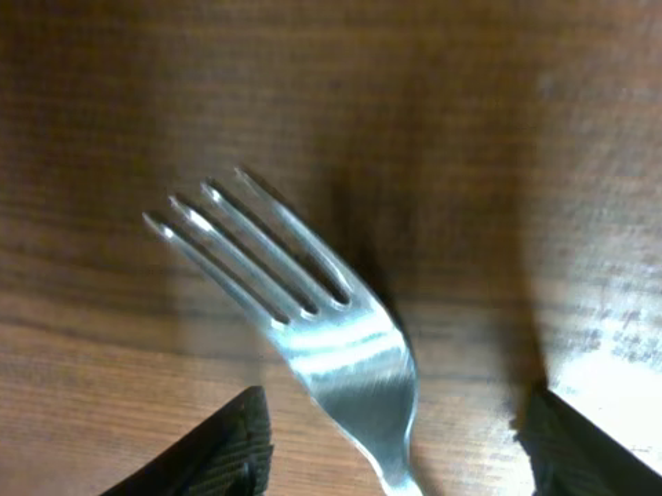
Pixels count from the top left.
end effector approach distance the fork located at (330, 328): 8 mm
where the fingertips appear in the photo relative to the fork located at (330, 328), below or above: below
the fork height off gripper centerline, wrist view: 16 mm up
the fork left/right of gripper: left
